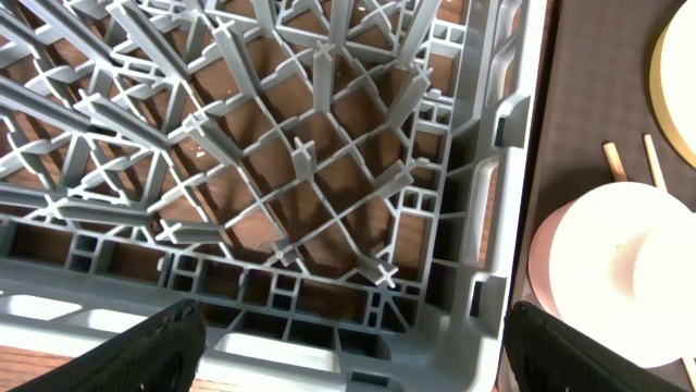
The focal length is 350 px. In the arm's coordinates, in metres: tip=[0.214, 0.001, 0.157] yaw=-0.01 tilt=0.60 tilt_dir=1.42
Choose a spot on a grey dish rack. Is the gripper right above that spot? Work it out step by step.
Grey dish rack: at (325, 218)
Going straight down, the gripper lands at: (326, 274)
Offset right in the image ≈ -0.001 m
Offset up in the image ≈ 0.041 m
Image right, in the arm's axes = (cos(yaw), sin(yaw)) = (cos(-0.01), sin(-0.01)) = (1.000, -0.010)
Image up, in the arm's axes = (-sin(yaw), cos(yaw)) = (0.010, 1.000)
Move = offset right * image right + offset up * image up = -0.001 * (1.000, -0.010) + 0.041 * (0.010, 1.000) = (-0.001, 0.041) m
Target = tip + move = (0.214, 0.001) + (-0.001, 0.041) = (0.213, 0.042) m
Length of the move = sqrt((-0.001)^2 + 0.041^2) = 0.041 m
Lined up (within 0.02 m)? 0.041 >= 0.02, so no
